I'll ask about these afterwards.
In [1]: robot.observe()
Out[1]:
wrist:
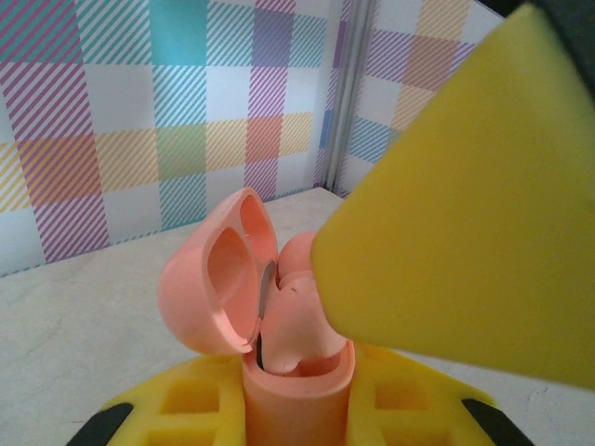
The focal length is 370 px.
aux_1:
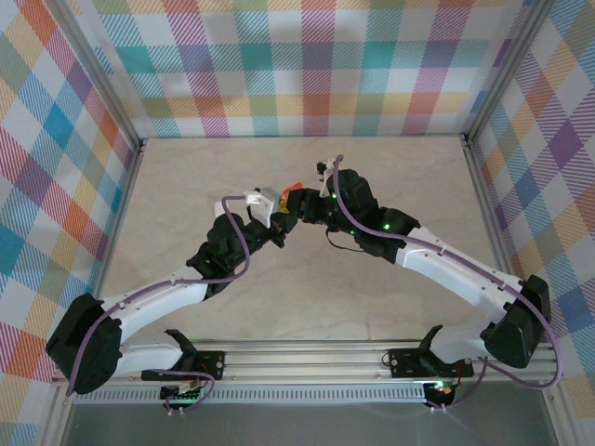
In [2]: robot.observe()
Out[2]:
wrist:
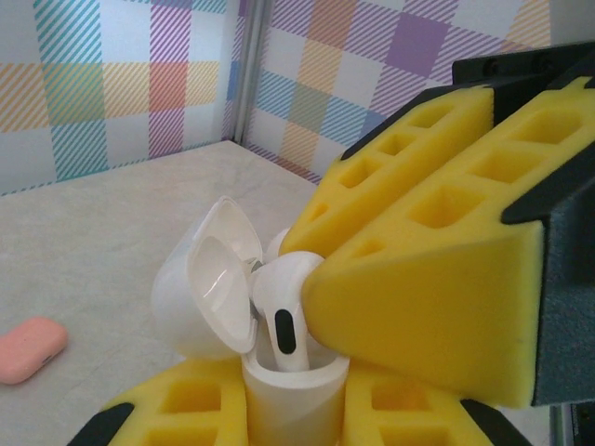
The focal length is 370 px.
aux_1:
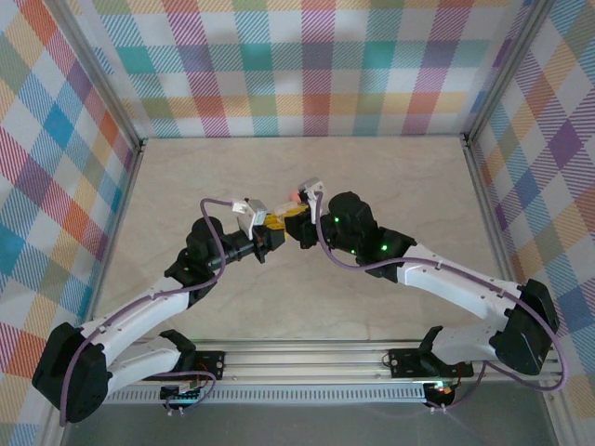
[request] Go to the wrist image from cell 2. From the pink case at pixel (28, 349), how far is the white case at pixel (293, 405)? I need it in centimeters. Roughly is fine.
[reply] 34 cm
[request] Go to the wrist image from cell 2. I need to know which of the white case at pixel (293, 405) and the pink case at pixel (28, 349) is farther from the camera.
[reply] The pink case
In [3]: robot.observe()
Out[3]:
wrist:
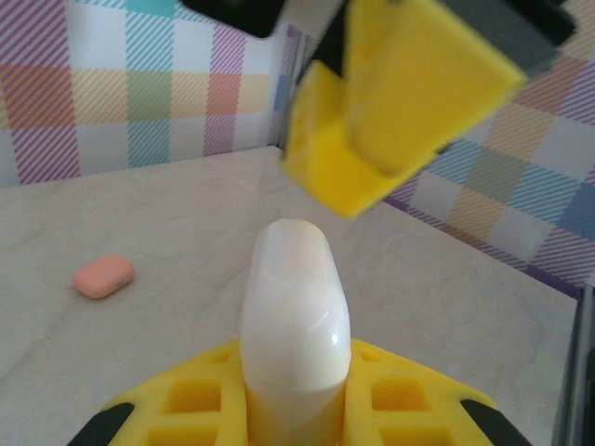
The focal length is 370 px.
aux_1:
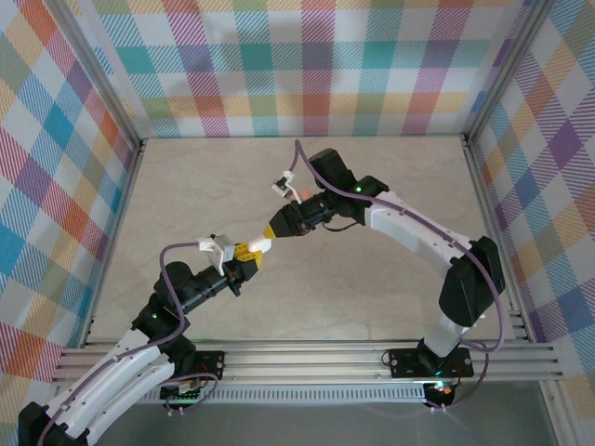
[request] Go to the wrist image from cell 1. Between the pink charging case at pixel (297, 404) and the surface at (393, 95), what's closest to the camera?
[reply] The pink charging case at pixel (297, 404)
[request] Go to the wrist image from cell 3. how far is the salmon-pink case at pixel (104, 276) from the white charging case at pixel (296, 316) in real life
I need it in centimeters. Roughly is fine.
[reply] 39 cm
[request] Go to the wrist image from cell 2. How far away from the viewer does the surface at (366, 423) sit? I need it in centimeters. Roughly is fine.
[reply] 6 cm
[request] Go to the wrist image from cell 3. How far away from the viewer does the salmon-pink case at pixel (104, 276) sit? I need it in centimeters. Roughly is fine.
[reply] 39 cm
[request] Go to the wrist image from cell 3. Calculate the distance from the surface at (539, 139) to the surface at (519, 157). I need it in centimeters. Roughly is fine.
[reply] 4 cm
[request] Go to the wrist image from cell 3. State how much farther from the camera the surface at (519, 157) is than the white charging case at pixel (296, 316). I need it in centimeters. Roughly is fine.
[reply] 61 cm
